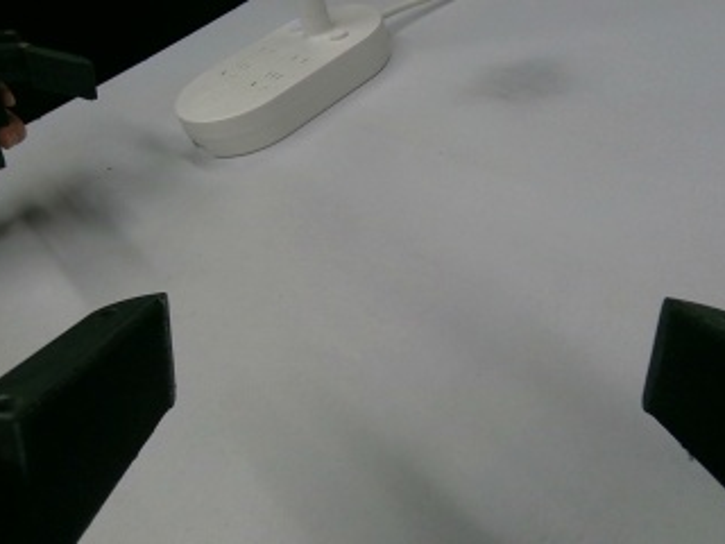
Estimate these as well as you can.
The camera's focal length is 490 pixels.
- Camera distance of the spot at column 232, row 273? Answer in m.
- It's about 0.264 m away.
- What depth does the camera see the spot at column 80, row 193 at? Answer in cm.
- Looks like 36.9 cm.
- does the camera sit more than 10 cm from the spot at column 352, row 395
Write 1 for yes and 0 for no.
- 1
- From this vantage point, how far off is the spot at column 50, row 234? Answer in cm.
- Maybe 33.9 cm.
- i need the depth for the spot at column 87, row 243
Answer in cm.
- Estimated at 32.1 cm.
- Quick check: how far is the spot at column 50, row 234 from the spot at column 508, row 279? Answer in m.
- Best guess: 0.309 m.
